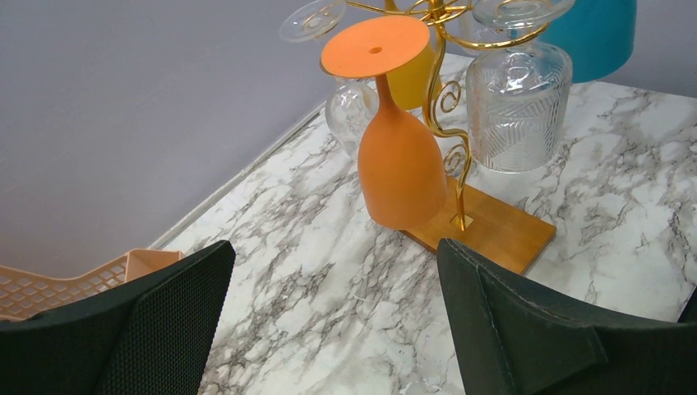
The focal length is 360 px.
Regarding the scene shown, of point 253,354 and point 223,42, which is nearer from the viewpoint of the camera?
point 253,354

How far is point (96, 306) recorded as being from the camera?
7.8 centimetres

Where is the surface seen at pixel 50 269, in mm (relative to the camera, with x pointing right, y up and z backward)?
(-535, -120, -625)

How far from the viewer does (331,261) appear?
0.563 metres

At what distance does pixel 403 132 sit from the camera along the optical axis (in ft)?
0.947

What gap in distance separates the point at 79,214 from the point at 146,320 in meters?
0.683

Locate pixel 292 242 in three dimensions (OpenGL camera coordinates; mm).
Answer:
(-102, -70, -613)

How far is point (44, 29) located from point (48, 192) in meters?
0.250

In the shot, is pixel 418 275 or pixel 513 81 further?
pixel 418 275

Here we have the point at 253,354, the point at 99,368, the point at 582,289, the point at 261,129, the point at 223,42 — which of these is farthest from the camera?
the point at 261,129

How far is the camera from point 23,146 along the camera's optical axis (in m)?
0.527

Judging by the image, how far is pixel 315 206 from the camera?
25.54 inches

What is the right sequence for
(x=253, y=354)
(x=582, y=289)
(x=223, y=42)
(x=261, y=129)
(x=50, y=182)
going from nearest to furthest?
1. (x=582, y=289)
2. (x=253, y=354)
3. (x=50, y=182)
4. (x=223, y=42)
5. (x=261, y=129)

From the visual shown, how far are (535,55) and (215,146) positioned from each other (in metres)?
0.651

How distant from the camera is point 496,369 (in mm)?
91

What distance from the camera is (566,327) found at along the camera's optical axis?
6.2 centimetres

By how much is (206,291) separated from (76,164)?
622mm

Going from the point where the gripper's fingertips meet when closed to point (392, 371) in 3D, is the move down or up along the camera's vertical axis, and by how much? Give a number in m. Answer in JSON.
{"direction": "down", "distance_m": 0.188}

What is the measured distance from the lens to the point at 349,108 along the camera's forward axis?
40.5 cm

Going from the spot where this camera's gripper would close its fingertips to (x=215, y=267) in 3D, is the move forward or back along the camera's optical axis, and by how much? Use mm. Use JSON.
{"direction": "back", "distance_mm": 20}

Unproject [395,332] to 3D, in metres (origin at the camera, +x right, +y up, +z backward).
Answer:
(0.057, -0.170, -0.461)

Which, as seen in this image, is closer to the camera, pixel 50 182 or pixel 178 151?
pixel 50 182

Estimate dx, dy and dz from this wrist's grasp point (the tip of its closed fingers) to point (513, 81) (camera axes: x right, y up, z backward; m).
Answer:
(0.111, 0.096, -0.079)

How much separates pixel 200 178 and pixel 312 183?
0.816 feet

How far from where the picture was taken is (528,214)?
1.600 feet

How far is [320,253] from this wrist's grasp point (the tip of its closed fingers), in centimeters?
43.7

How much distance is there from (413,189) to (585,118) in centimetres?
45.4
